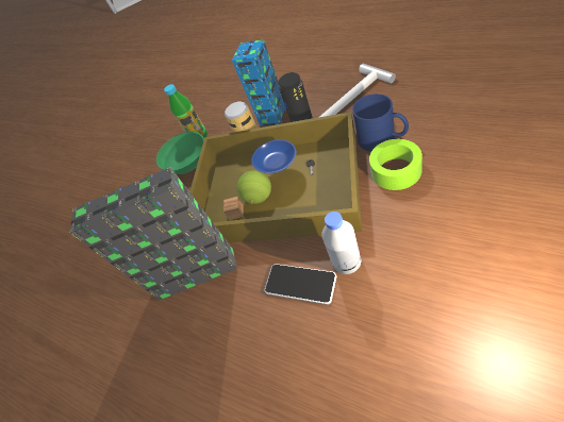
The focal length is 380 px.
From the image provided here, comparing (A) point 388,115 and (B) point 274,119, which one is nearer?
(A) point 388,115

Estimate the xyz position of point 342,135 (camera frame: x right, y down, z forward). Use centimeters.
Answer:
(15.6, -19.6, 97.3)

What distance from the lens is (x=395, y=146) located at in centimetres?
85.9

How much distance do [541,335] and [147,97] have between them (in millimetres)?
1356

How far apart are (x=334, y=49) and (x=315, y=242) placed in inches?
28.78

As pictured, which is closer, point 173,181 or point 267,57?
point 173,181

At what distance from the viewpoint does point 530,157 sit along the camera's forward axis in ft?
2.61

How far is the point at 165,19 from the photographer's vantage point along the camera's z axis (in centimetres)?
176.9

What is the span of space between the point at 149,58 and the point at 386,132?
3.817 ft

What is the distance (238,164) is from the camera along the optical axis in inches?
40.58

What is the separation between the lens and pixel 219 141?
3.352ft

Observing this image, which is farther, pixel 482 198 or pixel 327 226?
pixel 482 198

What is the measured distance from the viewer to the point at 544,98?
874 millimetres

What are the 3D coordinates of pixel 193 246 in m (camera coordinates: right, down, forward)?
(-0.175, 0.069, 0.737)

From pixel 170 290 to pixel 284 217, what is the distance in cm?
30.2

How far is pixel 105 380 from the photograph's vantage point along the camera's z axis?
0.77 metres

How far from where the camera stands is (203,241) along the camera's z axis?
73.6 cm
